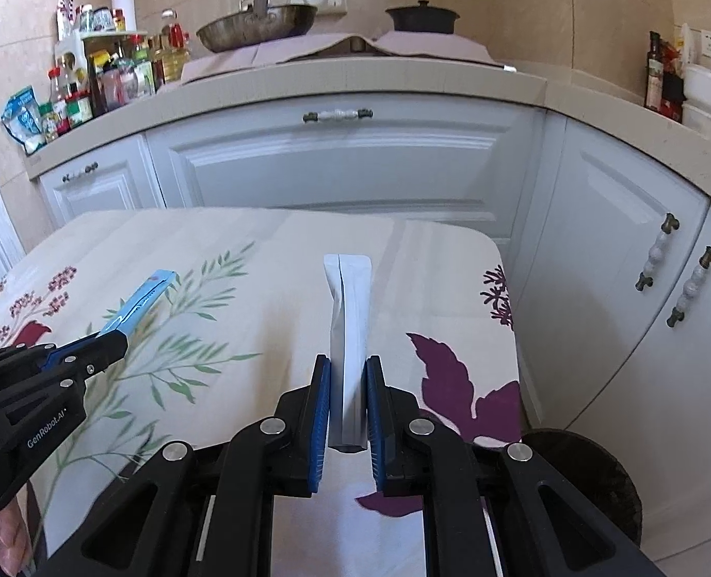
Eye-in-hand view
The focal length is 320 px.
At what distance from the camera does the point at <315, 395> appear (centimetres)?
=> Approximately 9.4 cm.
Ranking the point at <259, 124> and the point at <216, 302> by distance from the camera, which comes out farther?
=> The point at <259, 124> is deeper.
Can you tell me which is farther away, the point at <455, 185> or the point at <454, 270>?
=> That would be the point at <455, 185>.
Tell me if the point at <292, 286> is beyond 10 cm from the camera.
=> yes
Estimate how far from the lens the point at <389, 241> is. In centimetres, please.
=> Looks like 30.2 cm.
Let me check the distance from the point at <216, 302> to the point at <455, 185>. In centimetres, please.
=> My estimate is 52.0 cm.
